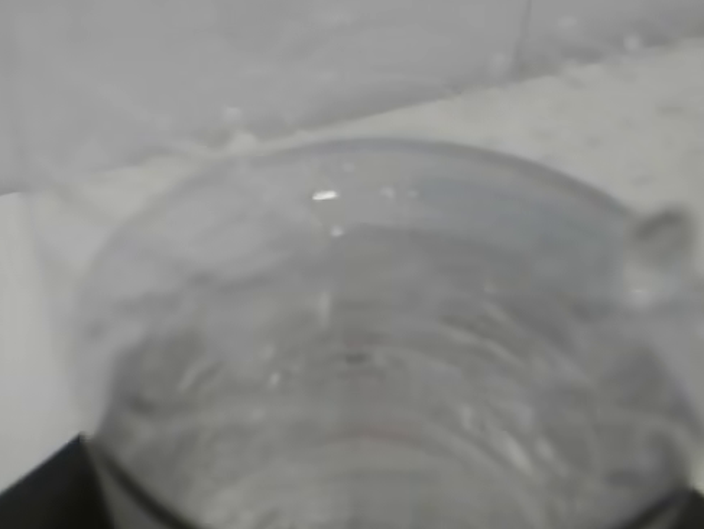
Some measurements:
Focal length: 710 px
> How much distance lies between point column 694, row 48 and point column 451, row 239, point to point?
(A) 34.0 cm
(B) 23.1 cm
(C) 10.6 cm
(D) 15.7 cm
A
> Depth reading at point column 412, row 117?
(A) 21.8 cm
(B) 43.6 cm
B
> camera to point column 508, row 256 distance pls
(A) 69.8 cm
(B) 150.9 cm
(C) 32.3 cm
C
